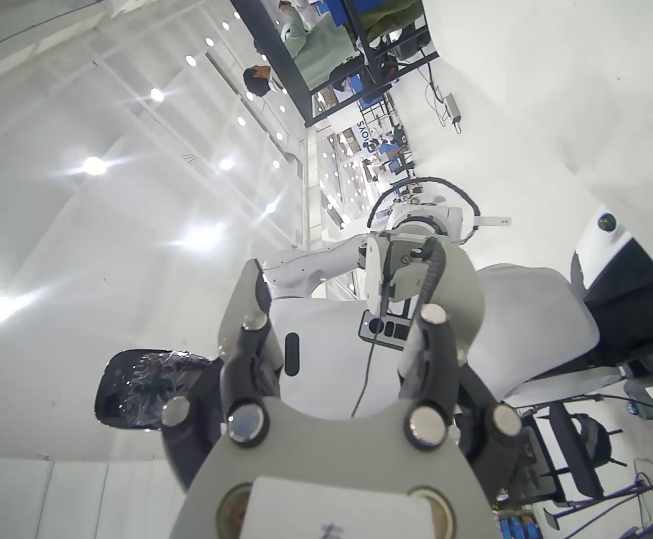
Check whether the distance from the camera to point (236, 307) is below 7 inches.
yep
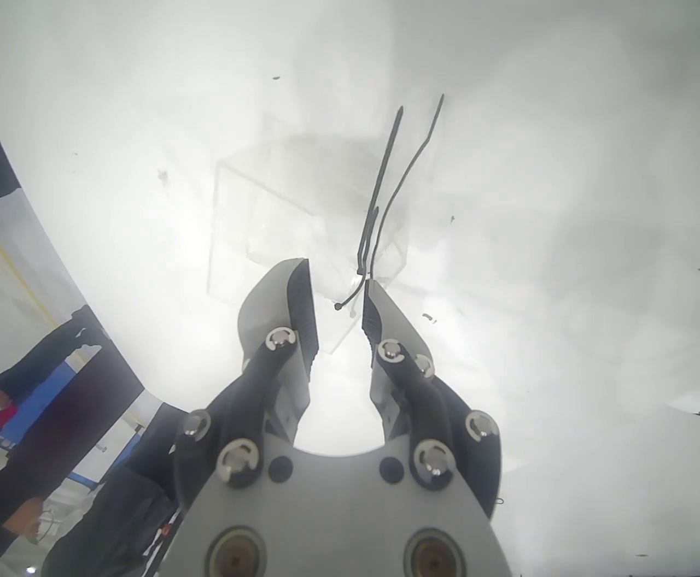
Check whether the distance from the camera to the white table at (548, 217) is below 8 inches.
yep
